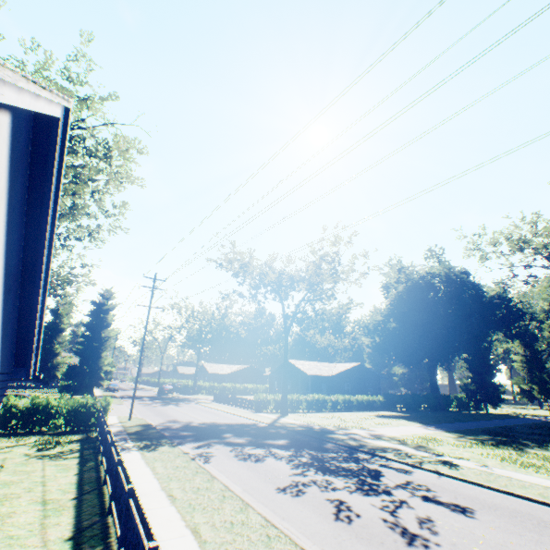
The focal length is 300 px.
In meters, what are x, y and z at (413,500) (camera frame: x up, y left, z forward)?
(-7.24, -4.44, 9.52)

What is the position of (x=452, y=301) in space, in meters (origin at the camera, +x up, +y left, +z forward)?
(-3.97, -25.89, 43.56)

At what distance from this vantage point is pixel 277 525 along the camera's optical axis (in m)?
7.25

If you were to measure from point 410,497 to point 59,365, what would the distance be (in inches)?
2848

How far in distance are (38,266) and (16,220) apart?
4.03 ft

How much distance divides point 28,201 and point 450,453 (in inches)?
845

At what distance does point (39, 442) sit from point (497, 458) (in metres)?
24.0

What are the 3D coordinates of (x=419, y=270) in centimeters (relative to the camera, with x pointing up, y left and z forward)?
(68, -2324, 4806)

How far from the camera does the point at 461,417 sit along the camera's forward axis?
122ft

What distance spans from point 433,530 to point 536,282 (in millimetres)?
29466

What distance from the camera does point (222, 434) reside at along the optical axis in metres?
18.9

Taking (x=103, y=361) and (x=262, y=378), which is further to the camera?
(x=262, y=378)

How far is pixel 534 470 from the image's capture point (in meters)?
13.5

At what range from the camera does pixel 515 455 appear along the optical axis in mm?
16903

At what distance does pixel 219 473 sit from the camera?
11.3 meters

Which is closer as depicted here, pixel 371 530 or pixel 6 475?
pixel 371 530

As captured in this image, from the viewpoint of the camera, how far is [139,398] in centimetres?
4363

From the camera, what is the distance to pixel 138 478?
10.1 m

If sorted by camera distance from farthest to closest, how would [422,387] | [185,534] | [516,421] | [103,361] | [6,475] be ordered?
[422,387] > [103,361] > [516,421] > [6,475] > [185,534]

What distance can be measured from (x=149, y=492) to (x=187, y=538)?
3.18m

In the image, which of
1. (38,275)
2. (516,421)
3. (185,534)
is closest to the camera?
(38,275)

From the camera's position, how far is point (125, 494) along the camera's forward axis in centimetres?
637

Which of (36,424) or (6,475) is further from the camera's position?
(36,424)
